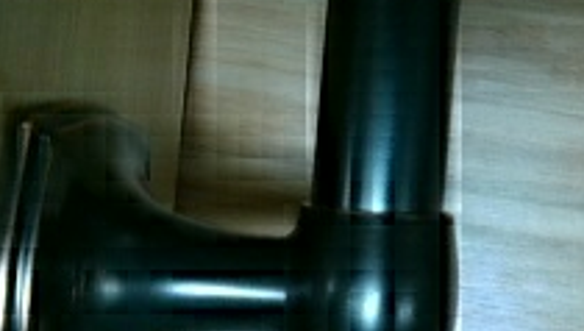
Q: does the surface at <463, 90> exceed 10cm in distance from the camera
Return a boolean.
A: true
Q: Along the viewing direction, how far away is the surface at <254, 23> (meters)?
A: 0.209m, roughly.
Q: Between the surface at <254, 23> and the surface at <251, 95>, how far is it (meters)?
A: It's about 0.018m.
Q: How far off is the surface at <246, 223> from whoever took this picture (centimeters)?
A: About 21.1cm from the camera.
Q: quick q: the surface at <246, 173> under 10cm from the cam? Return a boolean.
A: false
